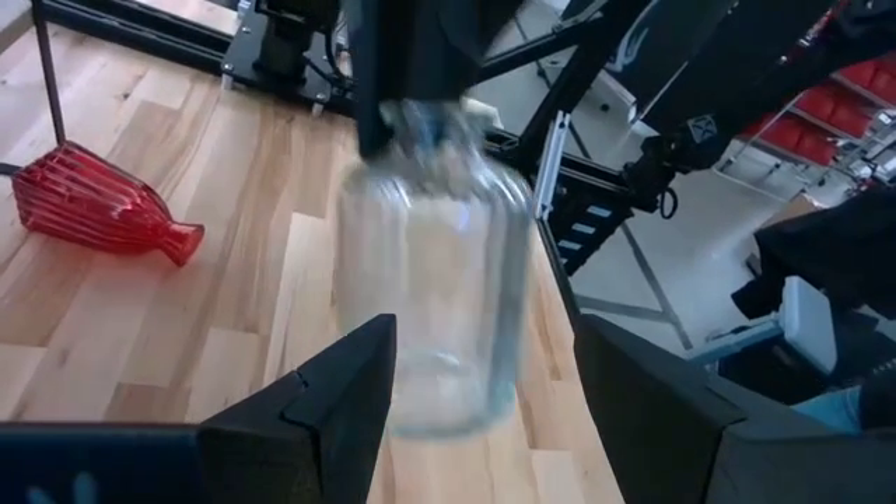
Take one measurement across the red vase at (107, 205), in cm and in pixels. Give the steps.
Physical size ≈ 6.0 cm
Edges: (95, 247), (118, 169)
Apparent size = √((118 − 95)² + (247 − 169)²) = 81 px
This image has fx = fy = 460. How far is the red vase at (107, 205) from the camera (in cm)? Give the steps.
Depth = focal length × physical size ÷ apparent size = 460 × 6.0 ÷ 81 = 34.1 cm
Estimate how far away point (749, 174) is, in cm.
446.8
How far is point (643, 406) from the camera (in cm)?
7.7
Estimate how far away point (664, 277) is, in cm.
257.6
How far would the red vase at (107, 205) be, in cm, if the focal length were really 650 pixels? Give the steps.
Depth = focal length × physical size ÷ apparent size = 650 × 6.0 ÷ 81 = 48.1 cm
